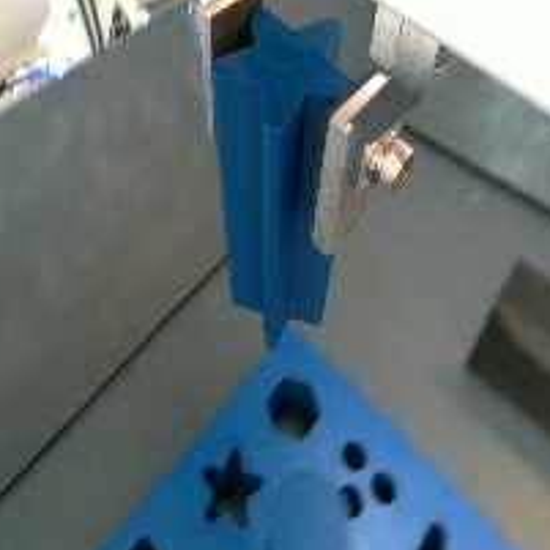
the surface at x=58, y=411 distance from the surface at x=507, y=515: 39 cm
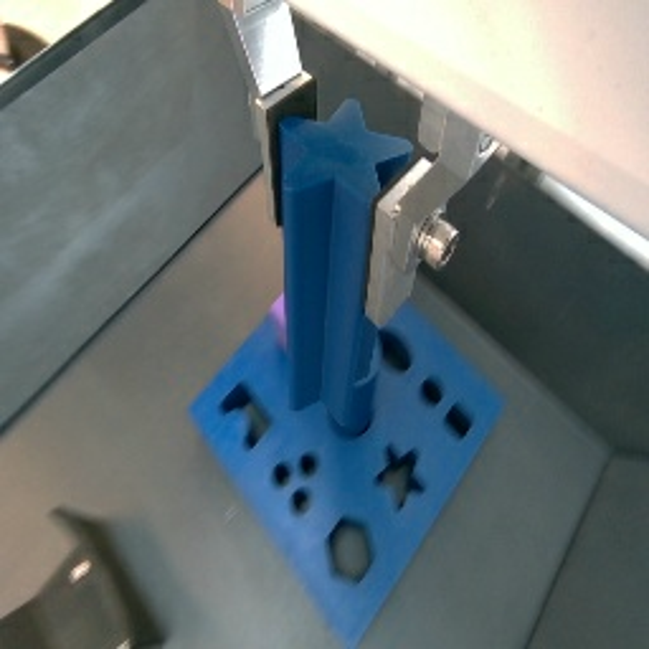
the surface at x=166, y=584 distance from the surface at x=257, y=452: 14 cm
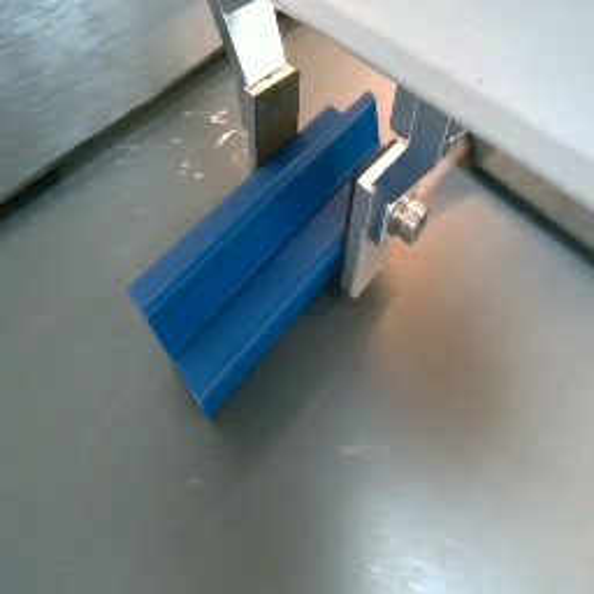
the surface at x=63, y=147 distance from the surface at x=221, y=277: 12 cm
